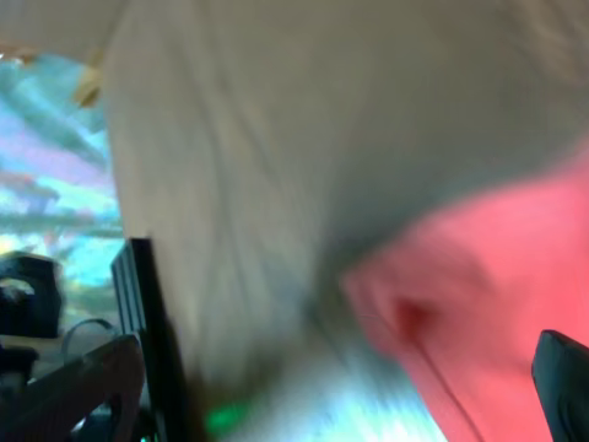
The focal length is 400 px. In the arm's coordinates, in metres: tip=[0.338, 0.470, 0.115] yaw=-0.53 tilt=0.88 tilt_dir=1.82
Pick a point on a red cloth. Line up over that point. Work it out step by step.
Red cloth: at (585, 252)
Spot straight below the gripper: (501, 325)
Offset right in the image: about 0.035 m
Offset up in the image: about 0.032 m
Image right, in the arm's axes = (cos(yaw), sin(yaw)) = (cos(-0.53), sin(-0.53)) = (0.863, -0.506)
Image up, in the arm's axes = (-sin(yaw), cos(yaw)) = (0.506, 0.863)
Move = offset right * image right + offset up * image up = 0.035 * (0.863, -0.506) + 0.032 * (0.506, 0.863) = (0.046, 0.010) m
Target = tip + move = (0.338, 0.470) + (0.046, 0.010) = (0.384, 0.480) m
Length of the move = sqrt(0.046^2 + 0.010^2) = 0.047 m
Already lined up (within 0.02 m)? 0.047 >= 0.02, so no
